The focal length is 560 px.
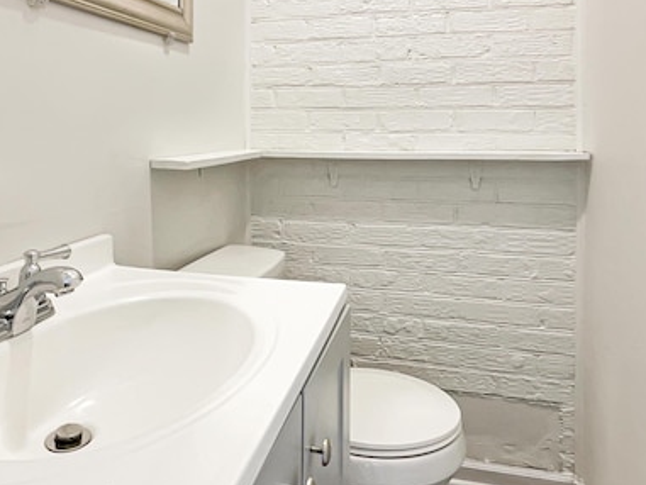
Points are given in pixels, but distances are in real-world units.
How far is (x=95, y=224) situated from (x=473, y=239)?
114 cm

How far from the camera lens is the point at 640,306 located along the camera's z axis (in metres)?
1.20

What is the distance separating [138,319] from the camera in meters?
0.92

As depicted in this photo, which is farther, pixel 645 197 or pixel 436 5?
pixel 436 5

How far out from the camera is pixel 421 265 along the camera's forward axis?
180cm

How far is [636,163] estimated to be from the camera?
1214 mm

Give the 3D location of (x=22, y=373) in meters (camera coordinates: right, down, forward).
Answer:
(-0.40, 0.17, 0.72)

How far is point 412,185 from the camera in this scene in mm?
1792

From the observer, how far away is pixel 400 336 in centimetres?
184

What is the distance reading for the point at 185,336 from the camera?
91 cm

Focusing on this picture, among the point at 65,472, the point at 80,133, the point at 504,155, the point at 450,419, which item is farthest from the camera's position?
the point at 504,155

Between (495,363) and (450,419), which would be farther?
(495,363)

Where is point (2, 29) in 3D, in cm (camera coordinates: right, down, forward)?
(-50, -33, 84)

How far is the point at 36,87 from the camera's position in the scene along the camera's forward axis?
91 centimetres

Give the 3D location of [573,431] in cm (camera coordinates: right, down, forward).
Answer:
(76, 57, 173)

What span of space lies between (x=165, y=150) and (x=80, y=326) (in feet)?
2.02

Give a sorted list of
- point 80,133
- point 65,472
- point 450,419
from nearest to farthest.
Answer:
point 65,472 < point 80,133 < point 450,419

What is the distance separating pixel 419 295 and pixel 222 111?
848 mm

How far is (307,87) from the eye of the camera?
6.10 ft

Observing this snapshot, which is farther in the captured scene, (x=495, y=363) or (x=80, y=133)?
(x=495, y=363)

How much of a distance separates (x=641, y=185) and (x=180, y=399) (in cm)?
100

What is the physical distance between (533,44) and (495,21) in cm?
13

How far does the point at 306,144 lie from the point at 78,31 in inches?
37.3
